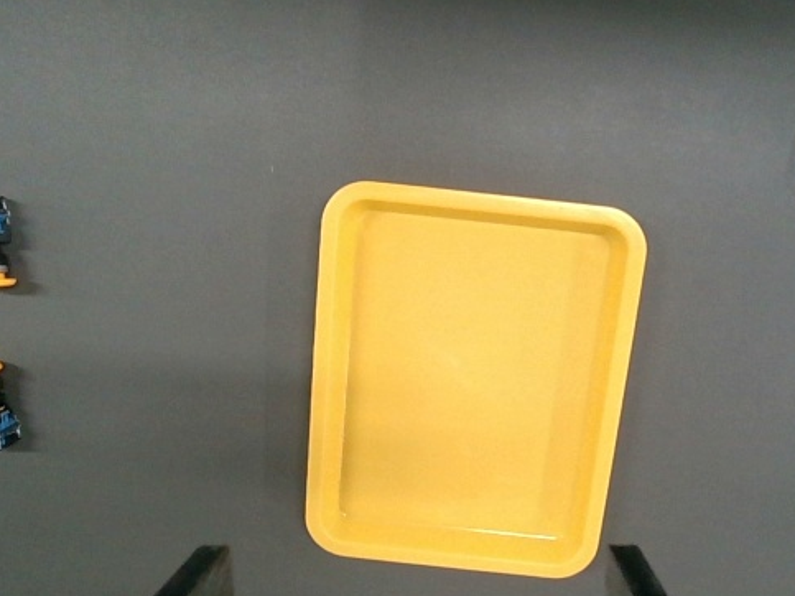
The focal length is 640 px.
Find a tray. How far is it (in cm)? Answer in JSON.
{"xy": [474, 315], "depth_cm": 55.5}
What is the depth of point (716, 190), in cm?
52.8
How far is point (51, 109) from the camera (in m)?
0.534
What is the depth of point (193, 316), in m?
0.567
